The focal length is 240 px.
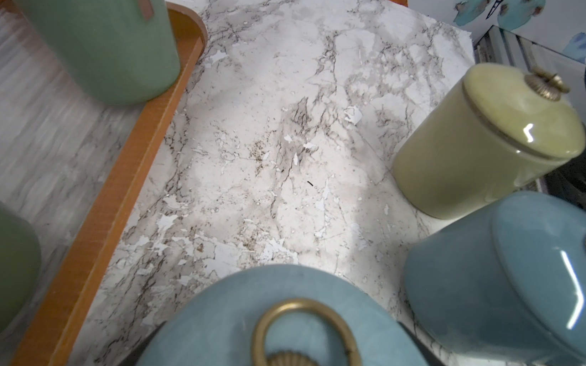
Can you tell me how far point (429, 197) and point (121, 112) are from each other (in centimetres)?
25.6

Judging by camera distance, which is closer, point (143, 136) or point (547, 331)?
point (547, 331)

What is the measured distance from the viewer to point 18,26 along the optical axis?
207 millimetres

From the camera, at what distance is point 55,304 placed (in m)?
0.10

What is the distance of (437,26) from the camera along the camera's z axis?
423 mm

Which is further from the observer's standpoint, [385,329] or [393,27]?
[393,27]

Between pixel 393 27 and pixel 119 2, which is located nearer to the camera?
pixel 119 2

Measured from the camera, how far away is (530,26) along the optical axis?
1.514 feet

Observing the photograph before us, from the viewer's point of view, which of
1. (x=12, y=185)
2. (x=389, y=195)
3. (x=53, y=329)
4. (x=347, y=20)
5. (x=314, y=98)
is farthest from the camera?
(x=347, y=20)

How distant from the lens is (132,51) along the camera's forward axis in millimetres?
139

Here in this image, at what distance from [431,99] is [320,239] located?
0.24m

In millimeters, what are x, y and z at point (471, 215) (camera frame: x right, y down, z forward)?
(104, 18, 147)

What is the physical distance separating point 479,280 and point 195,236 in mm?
160

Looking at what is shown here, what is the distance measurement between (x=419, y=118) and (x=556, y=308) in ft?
0.71

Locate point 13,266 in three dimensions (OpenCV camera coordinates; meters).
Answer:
(-0.131, 0.037, 0.102)

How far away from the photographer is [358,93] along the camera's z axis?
0.928 ft

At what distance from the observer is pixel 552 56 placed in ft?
1.49

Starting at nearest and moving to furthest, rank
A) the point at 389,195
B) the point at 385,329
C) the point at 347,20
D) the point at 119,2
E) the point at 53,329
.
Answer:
the point at 385,329 < the point at 53,329 < the point at 119,2 < the point at 389,195 < the point at 347,20

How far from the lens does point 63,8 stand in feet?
0.35

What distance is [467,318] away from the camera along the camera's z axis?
0.407 ft

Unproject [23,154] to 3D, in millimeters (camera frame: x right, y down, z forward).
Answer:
(-187, -19, 155)

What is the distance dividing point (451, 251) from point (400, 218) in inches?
2.67

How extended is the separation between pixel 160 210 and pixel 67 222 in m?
0.05
